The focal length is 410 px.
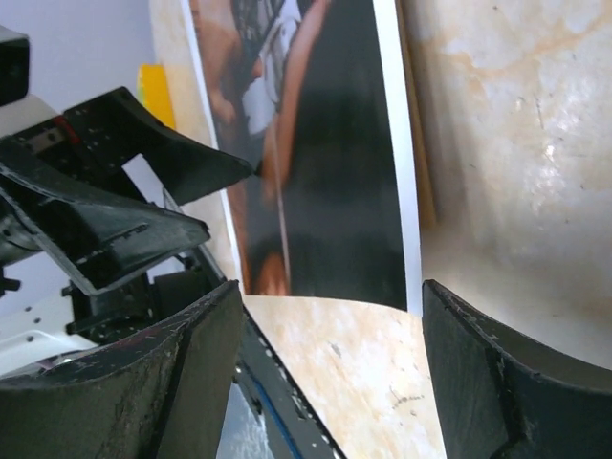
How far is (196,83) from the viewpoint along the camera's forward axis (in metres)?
0.46

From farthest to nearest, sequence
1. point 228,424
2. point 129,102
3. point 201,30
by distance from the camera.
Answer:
point 228,424
point 201,30
point 129,102

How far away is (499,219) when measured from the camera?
13.6 centimetres

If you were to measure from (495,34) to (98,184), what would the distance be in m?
0.28

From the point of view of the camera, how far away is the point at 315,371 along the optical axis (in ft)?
0.99

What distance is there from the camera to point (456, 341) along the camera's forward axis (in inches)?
4.05

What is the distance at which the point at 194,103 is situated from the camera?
48.4 cm

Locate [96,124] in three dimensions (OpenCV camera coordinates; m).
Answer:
(-0.150, -0.075, 0.311)

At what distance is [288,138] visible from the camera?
0.27 meters

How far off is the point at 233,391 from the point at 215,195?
24.3 centimetres

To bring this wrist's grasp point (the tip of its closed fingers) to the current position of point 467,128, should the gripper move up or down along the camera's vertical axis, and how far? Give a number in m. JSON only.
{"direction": "up", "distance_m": 0.057}

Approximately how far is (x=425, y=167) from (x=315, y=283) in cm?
12.4

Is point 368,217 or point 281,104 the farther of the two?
point 281,104

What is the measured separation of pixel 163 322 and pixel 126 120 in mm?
264

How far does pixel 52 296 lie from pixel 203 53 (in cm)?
31.9

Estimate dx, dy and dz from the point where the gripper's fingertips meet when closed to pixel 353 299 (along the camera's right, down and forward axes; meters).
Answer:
(0.016, 0.016, 0.073)

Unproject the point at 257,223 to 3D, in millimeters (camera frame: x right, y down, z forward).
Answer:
(-38, -5, 341)

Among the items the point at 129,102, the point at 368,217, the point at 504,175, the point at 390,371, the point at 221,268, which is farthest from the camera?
the point at 221,268

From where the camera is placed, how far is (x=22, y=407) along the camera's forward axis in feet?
0.16

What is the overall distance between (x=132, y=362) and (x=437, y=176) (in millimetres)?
124

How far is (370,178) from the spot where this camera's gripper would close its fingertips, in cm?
6.2

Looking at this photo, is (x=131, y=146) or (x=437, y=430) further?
(x=131, y=146)

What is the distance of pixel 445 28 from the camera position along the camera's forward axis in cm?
14.3

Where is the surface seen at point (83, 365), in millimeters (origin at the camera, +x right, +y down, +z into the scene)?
(-41, 25, 79)

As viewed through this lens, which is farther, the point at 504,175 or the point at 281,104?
the point at 281,104

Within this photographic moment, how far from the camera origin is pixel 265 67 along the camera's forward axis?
0.28 metres

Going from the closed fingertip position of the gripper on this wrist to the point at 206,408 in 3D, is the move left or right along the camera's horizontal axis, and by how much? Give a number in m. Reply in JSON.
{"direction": "left", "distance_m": 0.035}
